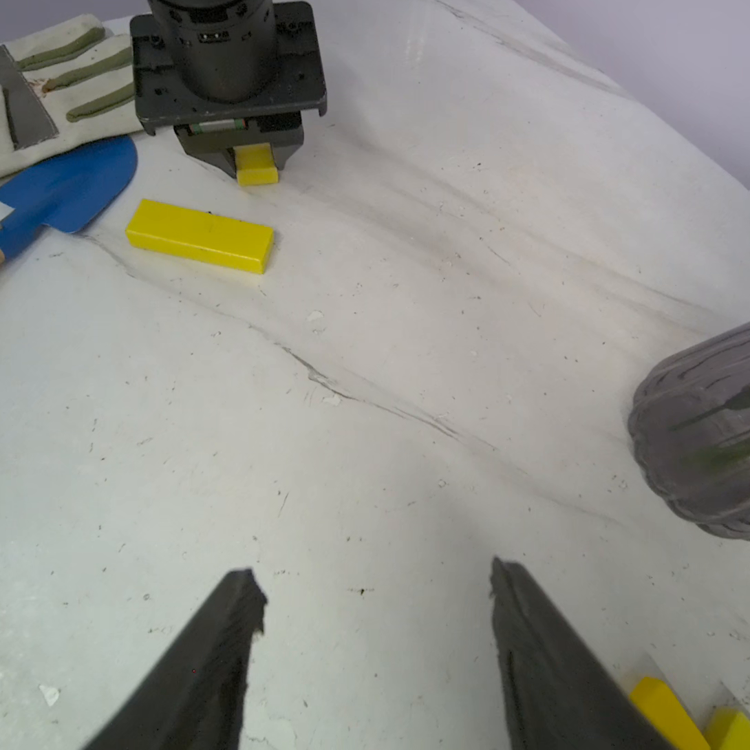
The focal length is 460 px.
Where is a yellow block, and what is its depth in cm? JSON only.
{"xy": [170, 229], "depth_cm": 31.1}
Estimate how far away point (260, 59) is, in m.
0.25
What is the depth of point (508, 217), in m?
0.38
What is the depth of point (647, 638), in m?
0.24
